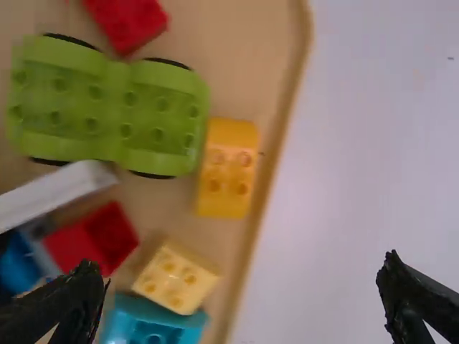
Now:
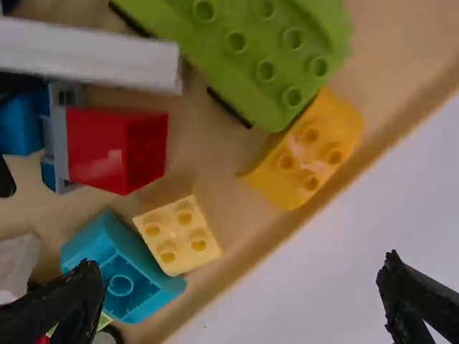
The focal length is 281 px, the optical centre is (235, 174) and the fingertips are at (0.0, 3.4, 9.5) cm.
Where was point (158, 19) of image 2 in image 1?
[64, 152]
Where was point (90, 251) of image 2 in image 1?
[116, 330]
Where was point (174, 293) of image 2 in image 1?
[199, 327]
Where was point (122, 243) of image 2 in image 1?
[137, 310]
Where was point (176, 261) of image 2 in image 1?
[185, 301]
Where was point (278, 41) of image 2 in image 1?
[153, 112]
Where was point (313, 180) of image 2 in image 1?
[242, 186]
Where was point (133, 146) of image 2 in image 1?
[101, 237]
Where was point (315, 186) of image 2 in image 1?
[246, 189]
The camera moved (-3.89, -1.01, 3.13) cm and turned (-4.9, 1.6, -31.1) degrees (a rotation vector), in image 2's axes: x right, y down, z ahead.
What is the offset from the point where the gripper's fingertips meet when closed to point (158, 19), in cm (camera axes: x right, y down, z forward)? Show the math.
In image 1: (64, 152)
Lens distortion: small
Without the rotation = (64, 152) rotated by (4.9, -1.6, 31.1) degrees = (93, 37)
Parallax in x = 93 - 158 = -65 px
Pixels from centre = 93 - 235 = -142 px
Depth = (focal length * move right - pixels from centre * move ahead) / parallax = (281 * (-3.89) - (-142) * 3.13) / (-65) = (-1093.09 - (-444.46)) / (-65) = -648.63 / (-65) = 10.0 cm
Right of the camera = (x - centre x) * depth / focal length = (158 - 235) * 10.0 / 281 = -2.7 cm
Down from the camera = (y - centre y) * depth / focal length = (19 - 174) * 10.0 / 281 = -5.5 cm
From the fingertips = (right, down, depth) - fingertips = (-2.7, -5.5, 10.0) - (0.0, 3.4, 9.5) = (-2.7, -8.9, 0.5) cm
Would the fingertips close on that exact spot? no
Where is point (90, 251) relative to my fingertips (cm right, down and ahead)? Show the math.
In image 1: (116, 330)
Lens distortion: small
Without the rotation = (116, 330) rotated by (4.9, -1.6, 31.1) degrees = (54, 220)
Parallax in x = 54 - 90 = -36 px
Pixels from centre = 54 - 235 = -181 px
Depth = (focal length * move right - pixels from centre * move ahead) / parallax = (281 * (-3.89) - (-181) * 3.13) / (-36) = (-1093.09 - (-566.53)) / (-36) = -526.56 / (-36) = 14.6 cm
Right of the camera = (x - centre x) * depth / focal length = (90 - 235) * 14.6 / 281 = -7.5 cm
Down from the camera = (y - centre y) * depth / focal length = (251 - 174) * 14.6 / 281 = 4.0 cm
From the fingertips = (right, down, depth) - fingertips = (-7.5, 4.0, 14.6) - (0.0, 3.4, 9.5) = (-7.5, 0.6, 5.1) cm
Would the fingertips close on that exact spot? no
